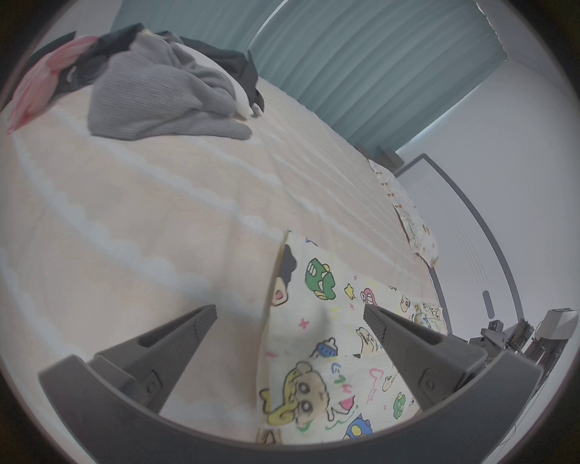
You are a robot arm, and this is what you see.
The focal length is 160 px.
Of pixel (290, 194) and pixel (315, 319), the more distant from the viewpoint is pixel (290, 194).
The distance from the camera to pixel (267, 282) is 13.3 centimetres.
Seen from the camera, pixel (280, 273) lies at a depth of 12.8 centimetres.
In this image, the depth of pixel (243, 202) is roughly 16.0 centimetres.
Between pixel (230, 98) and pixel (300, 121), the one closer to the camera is pixel (230, 98).
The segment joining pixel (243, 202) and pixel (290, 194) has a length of 7.6 centimetres.
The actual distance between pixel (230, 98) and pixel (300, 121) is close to 42.4 centimetres.
